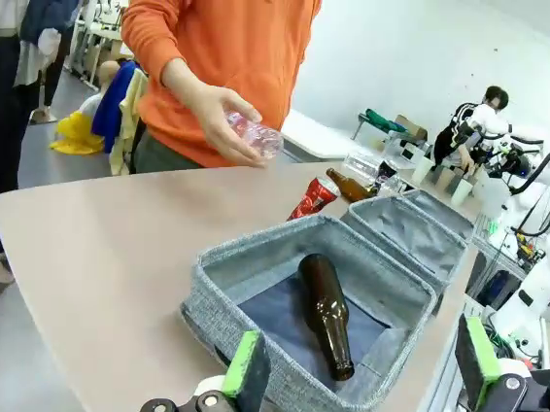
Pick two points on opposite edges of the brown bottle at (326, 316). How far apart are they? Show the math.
Physical size ≈ 5.2 cm
Edge pixels: (307, 323), (348, 310)
Size in the image = √((348 - 307)² + (323 - 310)²) = 43 px
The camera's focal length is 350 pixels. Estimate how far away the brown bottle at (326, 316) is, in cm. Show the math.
Depth = focal length · physical size / size in the image = 350 · 5.2 / 43 = 42.3 cm
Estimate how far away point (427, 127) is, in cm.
308.5
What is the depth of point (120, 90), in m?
1.84
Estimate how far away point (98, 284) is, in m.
0.36
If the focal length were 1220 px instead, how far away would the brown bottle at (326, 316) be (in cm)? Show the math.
Depth = focal length · physical size / size in the image = 1220 · 5.2 / 43 = 147.5 cm
